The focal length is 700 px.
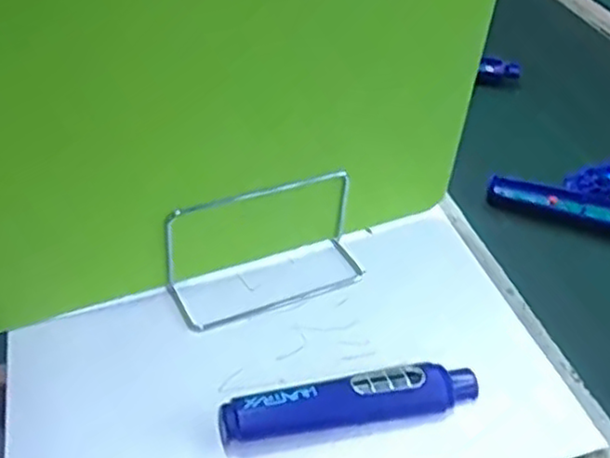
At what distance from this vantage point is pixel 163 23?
1.526 ft

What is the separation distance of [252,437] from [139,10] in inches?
10.81

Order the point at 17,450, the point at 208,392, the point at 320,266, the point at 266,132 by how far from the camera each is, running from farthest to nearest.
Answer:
the point at 266,132
the point at 320,266
the point at 208,392
the point at 17,450

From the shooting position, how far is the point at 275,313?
53.1cm

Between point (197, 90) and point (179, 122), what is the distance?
0.155 ft

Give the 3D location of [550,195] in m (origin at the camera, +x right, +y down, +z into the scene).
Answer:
(0.233, -0.032, 0.664)

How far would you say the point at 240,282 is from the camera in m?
0.552

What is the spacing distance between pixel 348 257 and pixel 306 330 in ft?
0.291

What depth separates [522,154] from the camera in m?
1.137

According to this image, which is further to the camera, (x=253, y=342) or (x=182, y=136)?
(x=182, y=136)

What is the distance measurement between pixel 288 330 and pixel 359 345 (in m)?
0.053

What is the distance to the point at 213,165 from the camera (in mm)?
677

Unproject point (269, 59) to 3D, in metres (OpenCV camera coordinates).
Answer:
(-0.028, -0.135, 0.558)

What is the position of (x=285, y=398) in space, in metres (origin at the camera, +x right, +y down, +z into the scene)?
(-0.013, 0.106, 0.440)

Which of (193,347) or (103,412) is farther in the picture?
(193,347)

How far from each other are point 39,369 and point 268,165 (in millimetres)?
303

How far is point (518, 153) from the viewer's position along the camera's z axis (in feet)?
3.728

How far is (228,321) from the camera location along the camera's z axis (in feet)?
1.707

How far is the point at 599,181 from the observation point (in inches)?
27.53

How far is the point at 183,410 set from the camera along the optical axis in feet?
1.502

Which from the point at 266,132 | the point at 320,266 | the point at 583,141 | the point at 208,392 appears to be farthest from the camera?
the point at 583,141

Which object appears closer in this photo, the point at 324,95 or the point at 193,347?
the point at 193,347

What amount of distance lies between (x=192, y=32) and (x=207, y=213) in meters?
0.127
